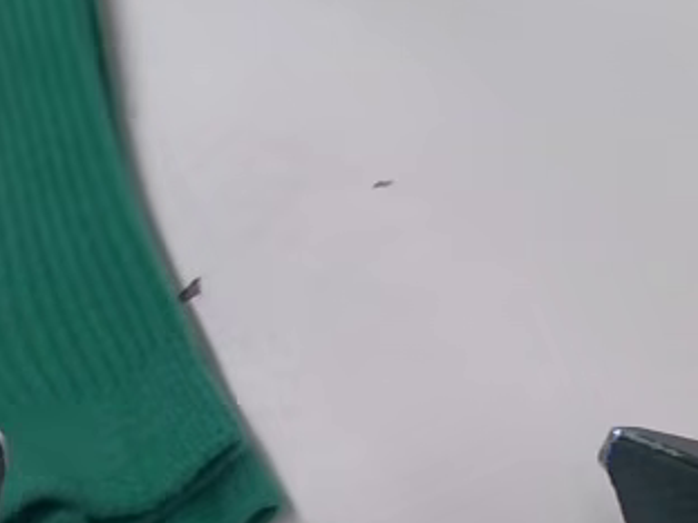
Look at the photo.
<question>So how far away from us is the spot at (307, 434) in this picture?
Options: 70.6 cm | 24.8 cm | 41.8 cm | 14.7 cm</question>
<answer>14.7 cm</answer>
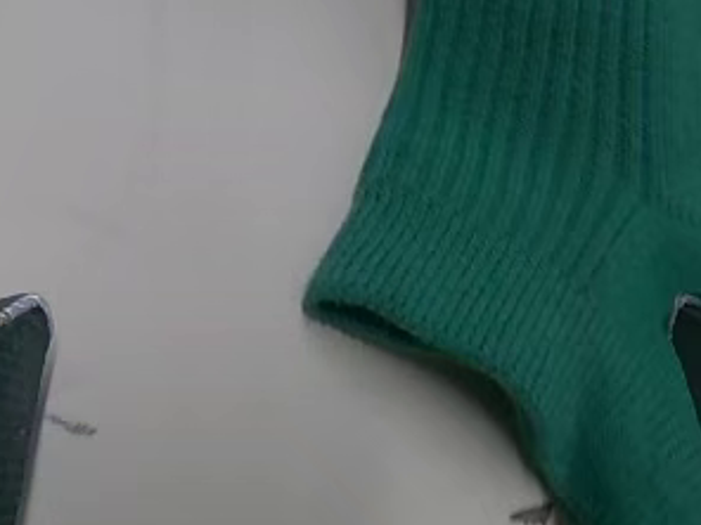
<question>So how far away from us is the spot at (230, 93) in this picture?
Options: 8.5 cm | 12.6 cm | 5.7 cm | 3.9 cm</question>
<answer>12.6 cm</answer>
